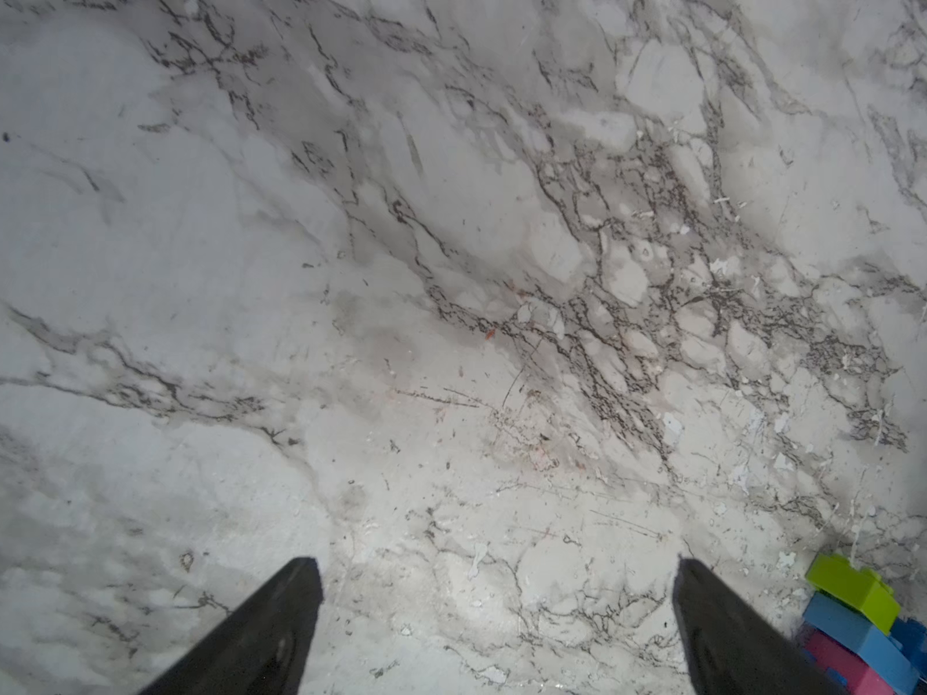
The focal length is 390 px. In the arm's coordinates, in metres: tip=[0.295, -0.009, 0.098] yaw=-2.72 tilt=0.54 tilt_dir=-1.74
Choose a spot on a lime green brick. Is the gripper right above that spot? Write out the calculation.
Lime green brick: pixel (861, 589)
Going straight down, the gripper lands at: (429, 466)
Gap right in the picture ≈ 0.253 m
Gap up in the picture ≈ -0.087 m
Picture right, in the arm's axes = (cos(yaw), sin(yaw)) = (cos(-2.72), sin(-2.72)) = (-0.912, -0.409)
Picture up, in the arm's axes = (-sin(yaw), cos(yaw)) = (0.409, -0.912)
Move = gap right × picture right + gap up × picture up = 0.253 × (-0.912, -0.409) + (-0.087) × (0.409, -0.912) = (-0.266, -0.024) m
New position = tip + move = (0.295, -0.009) + (-0.266, -0.024) = (0.029, -0.033) m
Distance to move = √((-0.266)² + (-0.024)²) = 0.267 m
Lined up (within 0.02 m)? 0.267 ≥ 0.02, so no
